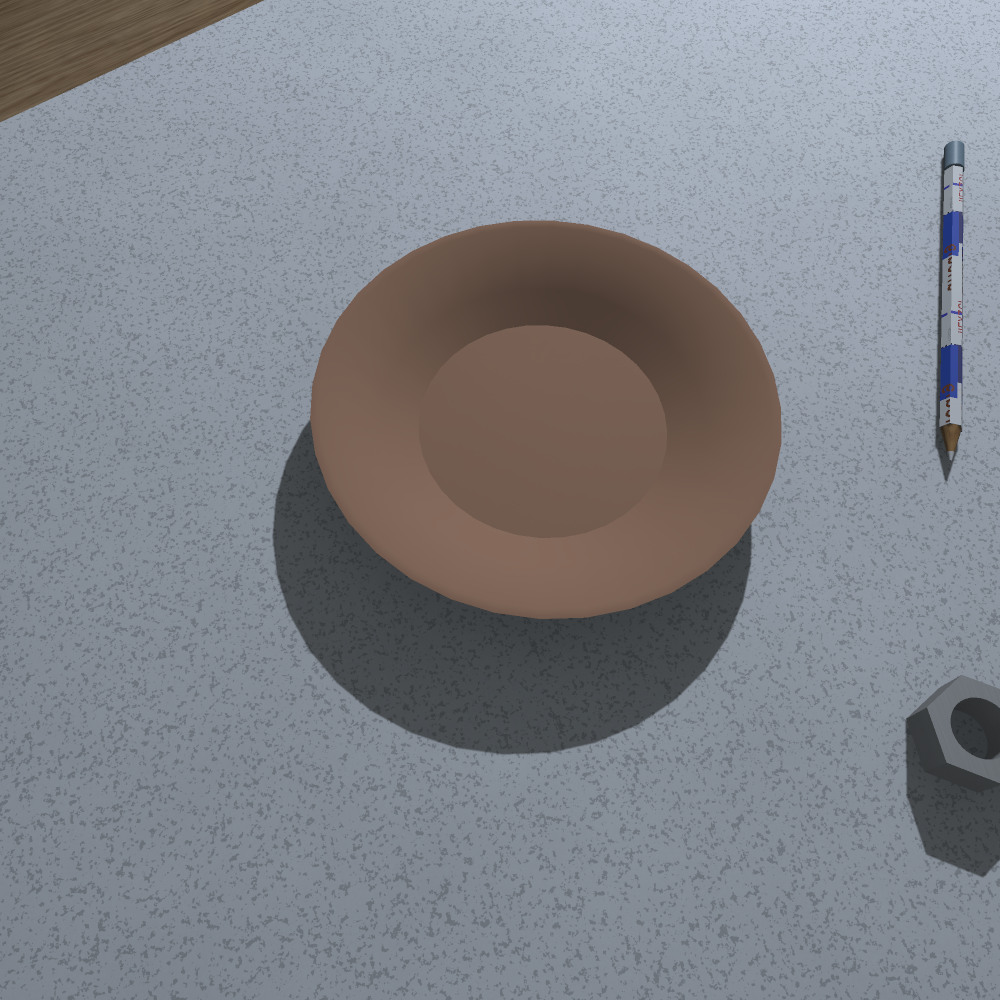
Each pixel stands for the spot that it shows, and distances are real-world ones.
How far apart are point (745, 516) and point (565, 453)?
61mm

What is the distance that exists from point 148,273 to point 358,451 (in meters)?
0.12

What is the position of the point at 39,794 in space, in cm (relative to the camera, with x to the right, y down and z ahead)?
(-12.4, 7.9, 24.1)

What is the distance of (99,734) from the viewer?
0.25m

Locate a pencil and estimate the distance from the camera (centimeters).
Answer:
(952, 298), 31.7 centimeters

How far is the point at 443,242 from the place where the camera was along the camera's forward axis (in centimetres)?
30.5

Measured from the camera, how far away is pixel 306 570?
272 mm

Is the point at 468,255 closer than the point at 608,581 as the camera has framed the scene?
No

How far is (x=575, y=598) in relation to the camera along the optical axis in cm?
25.0

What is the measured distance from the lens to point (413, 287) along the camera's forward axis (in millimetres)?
301

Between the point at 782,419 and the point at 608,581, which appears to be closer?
the point at 608,581

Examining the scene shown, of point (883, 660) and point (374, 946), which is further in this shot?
point (883, 660)

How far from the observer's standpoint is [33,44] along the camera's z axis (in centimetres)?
174.0

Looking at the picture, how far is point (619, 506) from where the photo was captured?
0.28 metres

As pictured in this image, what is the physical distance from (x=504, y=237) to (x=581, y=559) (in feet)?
0.39

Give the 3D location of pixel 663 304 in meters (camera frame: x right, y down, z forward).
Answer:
(0.055, -0.066, 0.304)

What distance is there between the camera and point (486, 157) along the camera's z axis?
0.35 meters

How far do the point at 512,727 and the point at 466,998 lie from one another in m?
0.07
